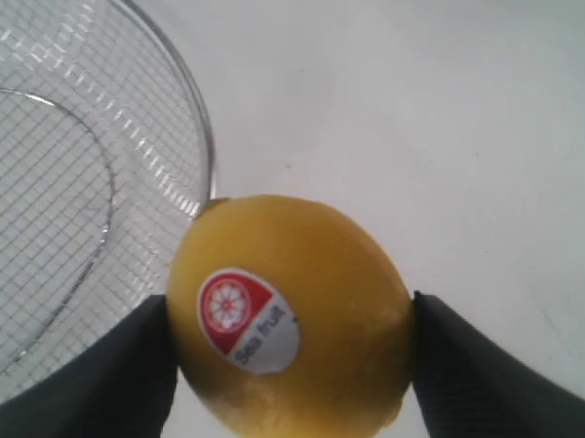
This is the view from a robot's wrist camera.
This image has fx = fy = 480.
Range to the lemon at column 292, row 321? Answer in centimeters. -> 9 cm.
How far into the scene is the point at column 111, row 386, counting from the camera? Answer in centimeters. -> 8 cm.
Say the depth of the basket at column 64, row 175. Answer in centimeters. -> 25 cm.
